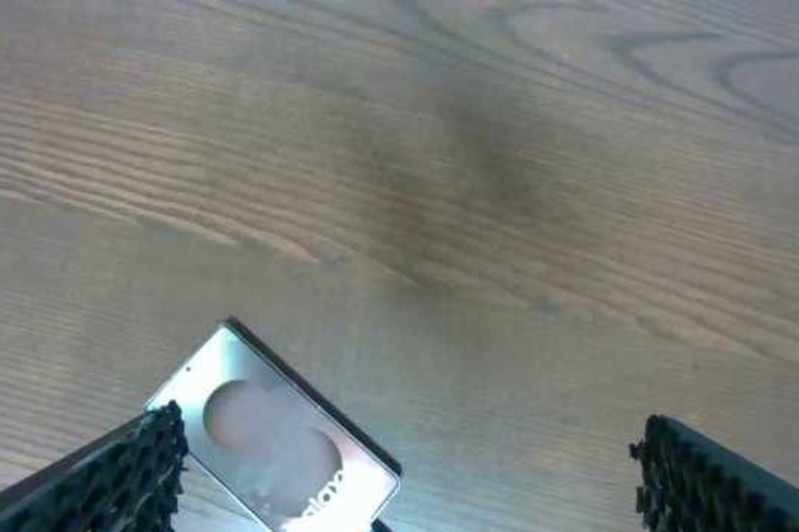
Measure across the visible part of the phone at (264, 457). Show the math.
Actual size ≈ 8.2 cm
Opposite edges: (232, 494), (320, 397)
Apparent size = √((320 - 232)² + (494 - 397)²) = 131 px
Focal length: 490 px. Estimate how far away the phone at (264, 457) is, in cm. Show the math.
Distance = focal length × actual size / apparent size = 490 × 8.2 / 131 = 30.7 cm
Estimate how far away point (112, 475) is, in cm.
7.4
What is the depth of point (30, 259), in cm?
34.5
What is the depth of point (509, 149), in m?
0.39
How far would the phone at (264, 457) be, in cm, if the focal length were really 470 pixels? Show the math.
Distance = focal length × actual size / apparent size = 470 × 8.2 / 131 = 29.4 cm
